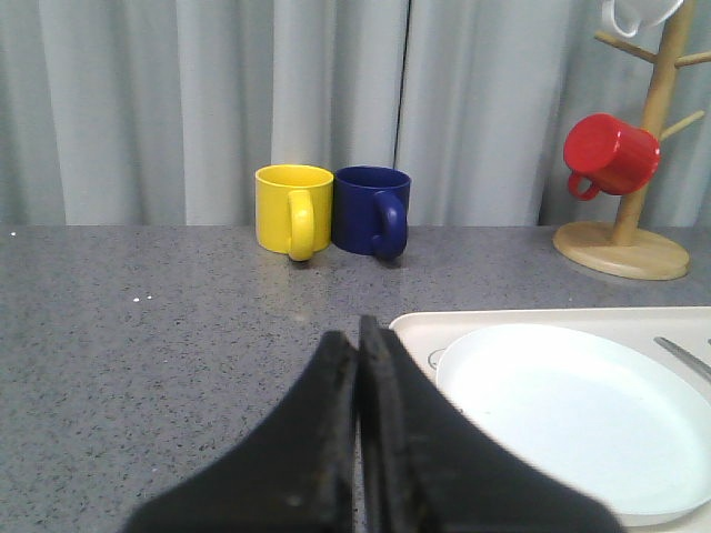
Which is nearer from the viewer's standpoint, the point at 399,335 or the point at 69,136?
the point at 399,335

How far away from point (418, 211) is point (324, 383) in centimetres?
62.5

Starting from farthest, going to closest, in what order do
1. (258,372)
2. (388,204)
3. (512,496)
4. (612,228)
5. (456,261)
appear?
(612,228), (456,261), (388,204), (258,372), (512,496)

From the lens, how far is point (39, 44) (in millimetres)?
601

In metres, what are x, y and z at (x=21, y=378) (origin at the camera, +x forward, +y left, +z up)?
(0.394, 0.240, -0.098)

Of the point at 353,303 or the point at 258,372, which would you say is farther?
the point at 353,303

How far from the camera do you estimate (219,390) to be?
392 millimetres

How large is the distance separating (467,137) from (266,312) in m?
0.35

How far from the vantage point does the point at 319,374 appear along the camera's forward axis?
97 mm

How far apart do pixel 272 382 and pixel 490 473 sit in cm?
35.4

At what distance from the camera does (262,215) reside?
0.61 m

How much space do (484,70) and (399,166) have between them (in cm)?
15.1

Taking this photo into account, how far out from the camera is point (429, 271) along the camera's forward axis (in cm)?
59.0

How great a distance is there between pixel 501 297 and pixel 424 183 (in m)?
0.21

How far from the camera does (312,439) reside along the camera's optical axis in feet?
0.24

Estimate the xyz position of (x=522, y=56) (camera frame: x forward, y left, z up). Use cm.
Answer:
(64.1, -19.4, 21.7)

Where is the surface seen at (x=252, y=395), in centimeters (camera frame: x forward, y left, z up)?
(38.8, 7.4, -11.0)

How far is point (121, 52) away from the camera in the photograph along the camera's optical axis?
61.6 centimetres

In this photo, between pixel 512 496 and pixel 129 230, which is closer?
pixel 512 496

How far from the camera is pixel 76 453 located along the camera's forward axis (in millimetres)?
332

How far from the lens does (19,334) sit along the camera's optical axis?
0.44m

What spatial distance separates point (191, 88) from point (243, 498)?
0.62 metres

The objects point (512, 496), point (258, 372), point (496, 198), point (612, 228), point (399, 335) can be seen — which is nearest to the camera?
point (512, 496)
